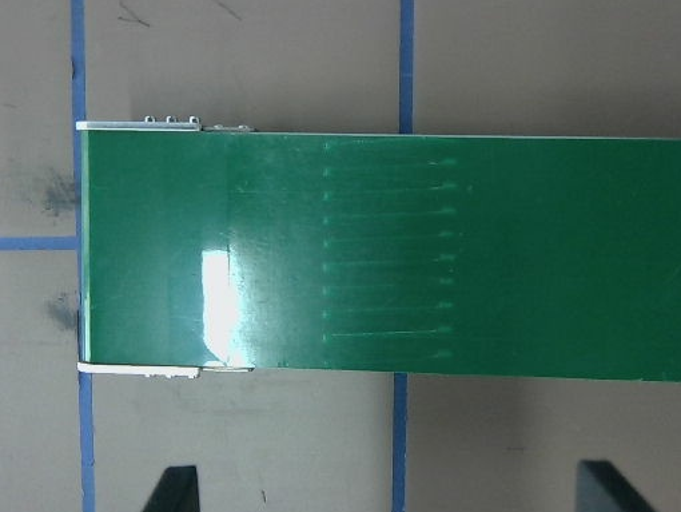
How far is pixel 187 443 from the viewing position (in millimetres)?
476

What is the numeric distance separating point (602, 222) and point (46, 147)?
15.62 inches

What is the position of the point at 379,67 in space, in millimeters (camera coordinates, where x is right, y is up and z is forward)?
(29, 137, 447)

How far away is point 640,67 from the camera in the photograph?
438 millimetres

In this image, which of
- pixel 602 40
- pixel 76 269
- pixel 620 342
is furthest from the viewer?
pixel 76 269

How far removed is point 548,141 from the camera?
1.235 feet

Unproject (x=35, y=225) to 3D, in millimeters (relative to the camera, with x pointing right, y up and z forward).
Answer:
(-232, 23, 469)

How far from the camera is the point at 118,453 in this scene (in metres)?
0.48

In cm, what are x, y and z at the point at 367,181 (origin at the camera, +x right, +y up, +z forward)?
(1.7, 4.7, 38.4)

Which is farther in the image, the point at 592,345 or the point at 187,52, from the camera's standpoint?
the point at 187,52

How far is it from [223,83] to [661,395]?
1.299 feet

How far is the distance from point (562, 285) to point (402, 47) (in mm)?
202

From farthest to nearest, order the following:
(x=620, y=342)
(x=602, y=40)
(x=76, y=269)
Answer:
(x=76, y=269)
(x=602, y=40)
(x=620, y=342)

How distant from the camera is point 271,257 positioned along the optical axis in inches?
15.41

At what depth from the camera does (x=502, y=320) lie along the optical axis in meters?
0.39

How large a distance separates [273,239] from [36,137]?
21.5 cm

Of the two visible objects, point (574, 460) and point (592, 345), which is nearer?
point (592, 345)

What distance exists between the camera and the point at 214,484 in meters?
0.48

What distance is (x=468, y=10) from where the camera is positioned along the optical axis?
0.44 metres

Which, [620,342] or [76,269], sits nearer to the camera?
[620,342]

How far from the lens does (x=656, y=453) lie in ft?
1.51

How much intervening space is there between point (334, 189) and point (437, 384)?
0.17 m

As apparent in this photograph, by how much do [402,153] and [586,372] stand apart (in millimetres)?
179
